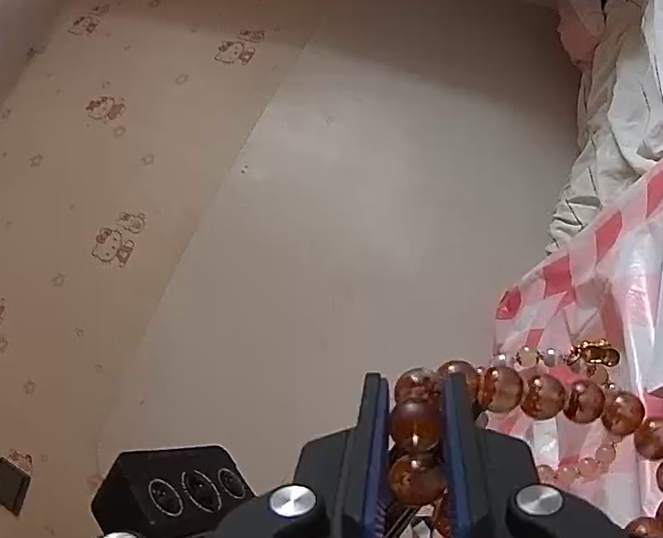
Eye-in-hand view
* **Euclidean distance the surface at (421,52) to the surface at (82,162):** 79.9 cm
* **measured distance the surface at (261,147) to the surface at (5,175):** 65.8 cm
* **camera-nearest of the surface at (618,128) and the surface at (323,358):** the surface at (618,128)
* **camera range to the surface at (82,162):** 118.0 cm
